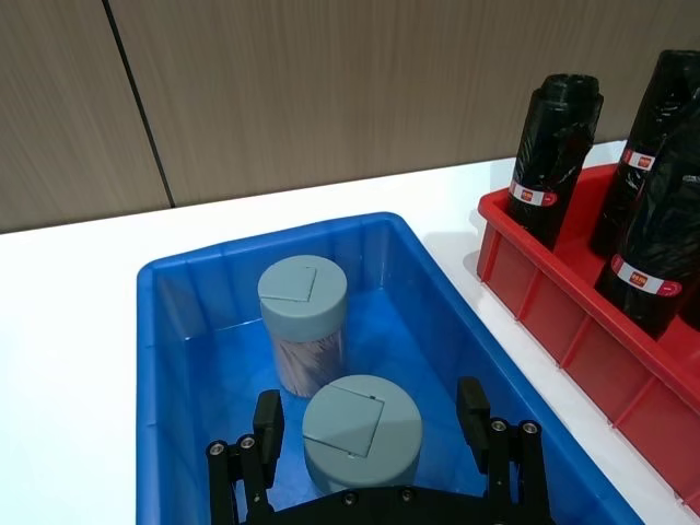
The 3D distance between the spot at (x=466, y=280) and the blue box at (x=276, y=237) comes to 0.17 m.
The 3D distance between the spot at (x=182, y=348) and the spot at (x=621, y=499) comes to 0.25 m.
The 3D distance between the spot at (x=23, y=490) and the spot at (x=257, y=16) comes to 0.37 m.
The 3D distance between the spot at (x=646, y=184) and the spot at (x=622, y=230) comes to 0.03 m.
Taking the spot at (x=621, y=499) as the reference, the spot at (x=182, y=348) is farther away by 0.13 m.
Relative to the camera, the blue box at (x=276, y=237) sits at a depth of 0.29 m.
